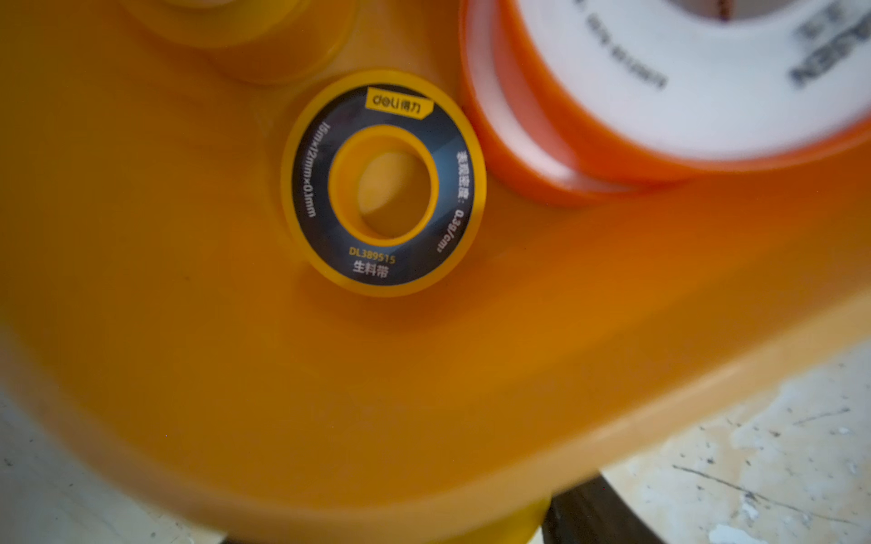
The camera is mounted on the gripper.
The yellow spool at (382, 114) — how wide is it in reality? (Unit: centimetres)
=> about 5.3 centimetres
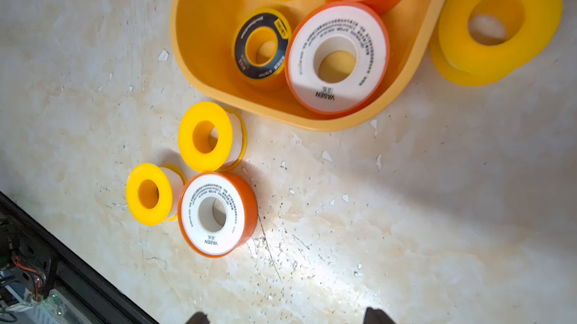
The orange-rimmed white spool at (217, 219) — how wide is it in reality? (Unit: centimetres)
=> about 7.6 centimetres
